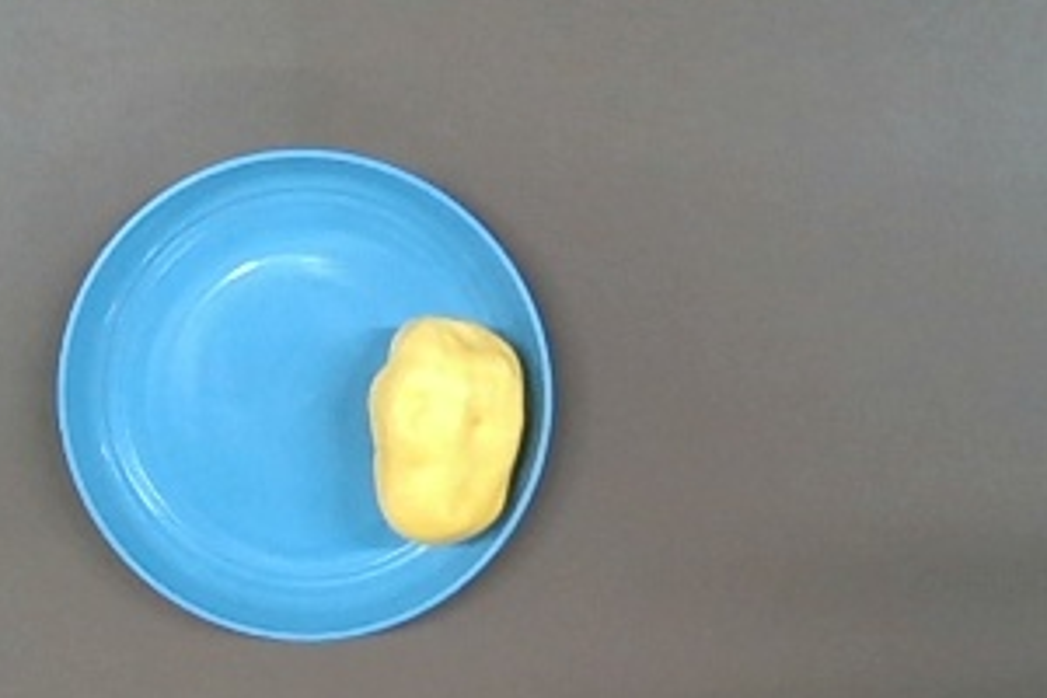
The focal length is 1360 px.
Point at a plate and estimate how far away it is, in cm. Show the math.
Location: (239, 315)
Opposite edges: (307, 151), (307, 640)
Size in pixels = 640 - 151 = 489 px
Actual size: about 20.1 cm
Distance = focal length * actual size / size in pixels = 1360 * 20.1 / 489 = 55.9 cm
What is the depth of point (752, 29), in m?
0.54
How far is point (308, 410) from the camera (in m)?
0.56
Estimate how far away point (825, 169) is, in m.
0.55
